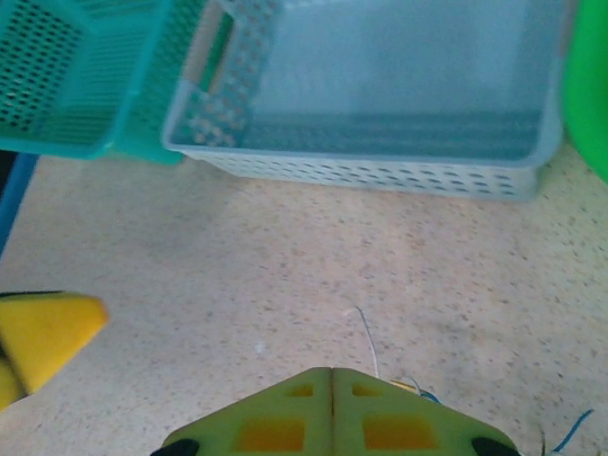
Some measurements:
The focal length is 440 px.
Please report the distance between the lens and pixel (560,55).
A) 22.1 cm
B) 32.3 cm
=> A
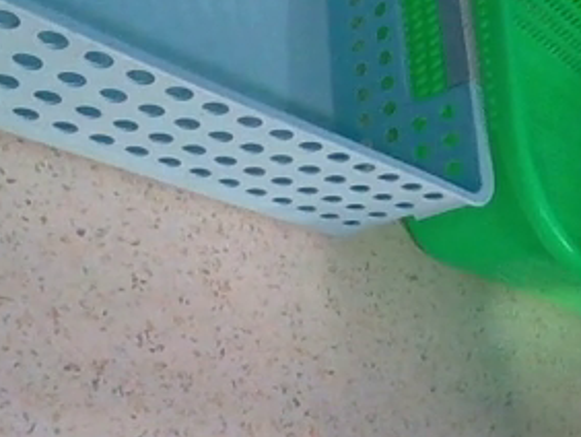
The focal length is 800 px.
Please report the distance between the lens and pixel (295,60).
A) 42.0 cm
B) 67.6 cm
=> A
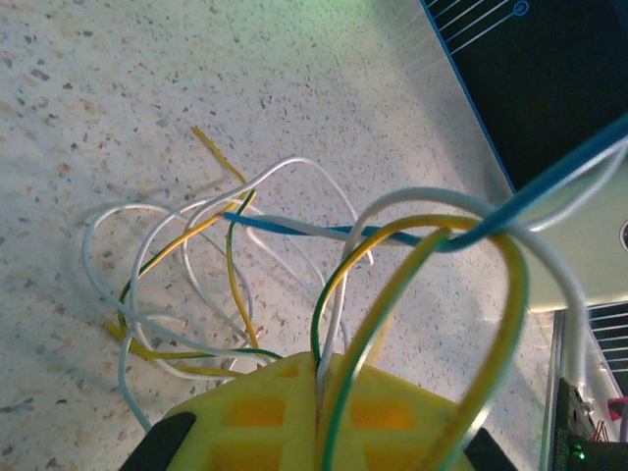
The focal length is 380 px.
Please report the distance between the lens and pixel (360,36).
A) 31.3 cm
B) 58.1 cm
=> A
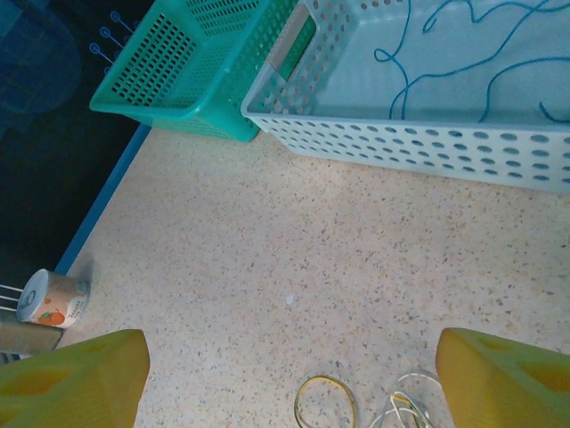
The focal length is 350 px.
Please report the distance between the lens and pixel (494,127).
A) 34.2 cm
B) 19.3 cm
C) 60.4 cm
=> B
